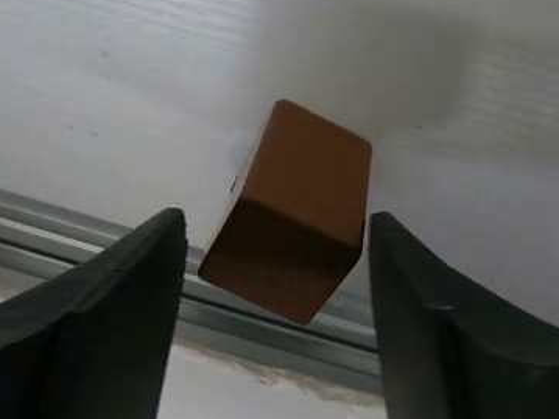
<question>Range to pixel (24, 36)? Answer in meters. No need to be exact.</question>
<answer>About 0.17 meters from the camera.</answer>
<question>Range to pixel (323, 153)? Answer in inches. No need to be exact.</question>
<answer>6 inches from the camera.</answer>
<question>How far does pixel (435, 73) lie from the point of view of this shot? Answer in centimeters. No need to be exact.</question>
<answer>15 centimeters or so.</answer>
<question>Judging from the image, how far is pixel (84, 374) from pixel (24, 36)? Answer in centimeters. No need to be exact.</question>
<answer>That's roughly 12 centimeters.</answer>
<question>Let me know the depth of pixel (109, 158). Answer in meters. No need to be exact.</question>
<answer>The camera is 0.19 meters from pixel (109, 158).</answer>
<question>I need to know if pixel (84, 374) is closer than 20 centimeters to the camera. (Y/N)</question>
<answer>Y.</answer>
